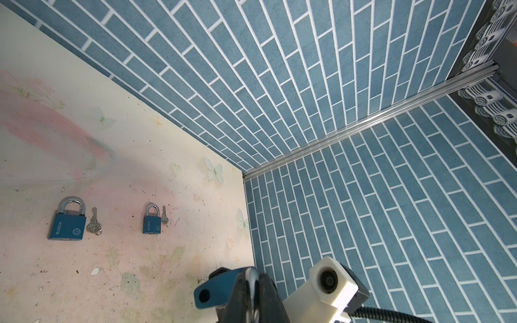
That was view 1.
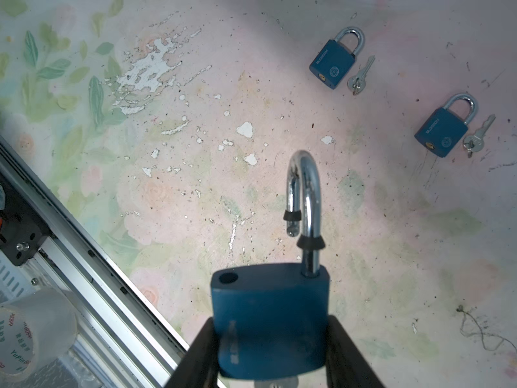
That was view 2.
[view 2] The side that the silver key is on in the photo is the right.
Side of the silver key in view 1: left.
